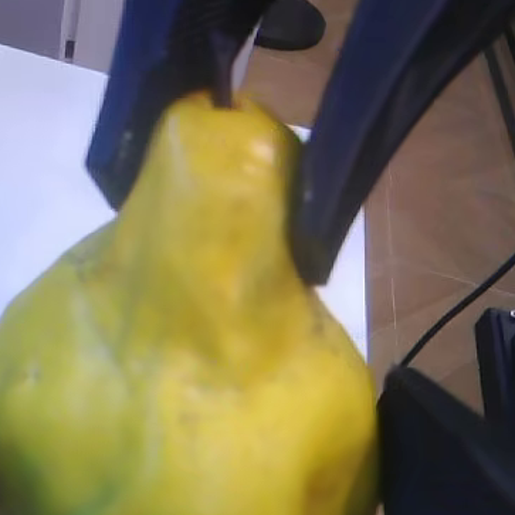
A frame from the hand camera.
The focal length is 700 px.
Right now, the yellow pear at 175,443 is 3.1cm from the gripper tips.
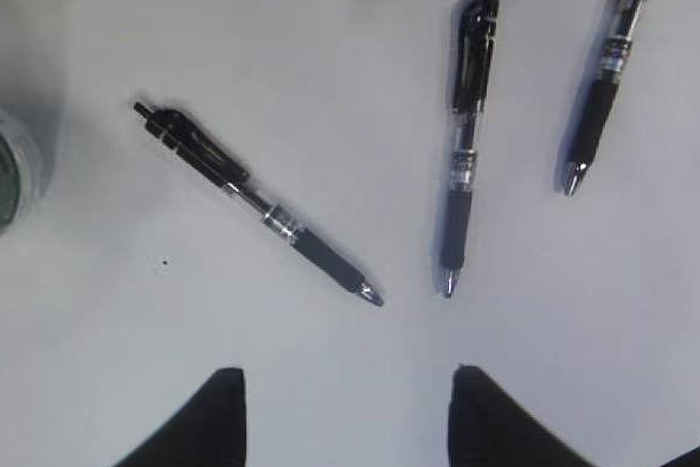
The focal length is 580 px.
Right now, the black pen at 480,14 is 20.5cm from the gripper tips.
